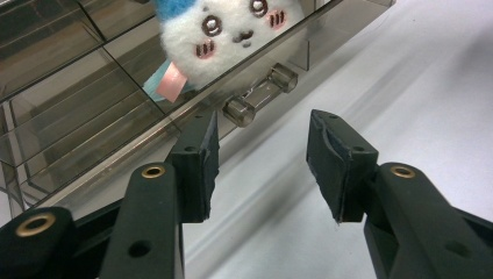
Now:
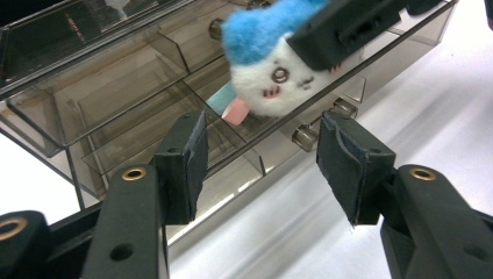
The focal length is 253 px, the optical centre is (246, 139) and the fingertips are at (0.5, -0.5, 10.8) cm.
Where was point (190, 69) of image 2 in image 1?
[103, 36]
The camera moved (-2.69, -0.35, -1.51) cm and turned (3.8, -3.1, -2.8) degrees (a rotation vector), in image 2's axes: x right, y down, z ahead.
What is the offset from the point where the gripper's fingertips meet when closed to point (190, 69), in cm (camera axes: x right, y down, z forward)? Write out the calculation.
Same point in image 1: (103, 36)
Lens distortion: small
With the camera's turn undone = (103, 36) rotated by (-3.8, 3.1, 2.8) degrees = (128, 51)
Shift in x = 128 − 190 = -62 px
Pixels from centre = 128 − 246 = -118 px
Depth = (focal length × move right − pixels from centre × move ahead) ÷ shift = (253 × (-2.69) − (-118) × (-1.51)) ÷ (-62) = (-680.57 − 178.18) ÷ (-62) = -858.75 ÷ (-62) = 13.9 cm
Right of the camera = (x − centre x) × depth ÷ focal length = (190 − 246) × 13.9 ÷ 253 = -3.1 cm
Down from the camera = (y − centre y) × depth ÷ focal length = (69 − 139) × 13.9 ÷ 253 = -3.8 cm
From the fingertips = (right, down, depth) − fingertips = (-3.1, -3.8, 13.9) − (0.5, -0.5, 10.8) = (-3.6, -3.3, 3.1) cm
Is that point where the fingertips would close? no
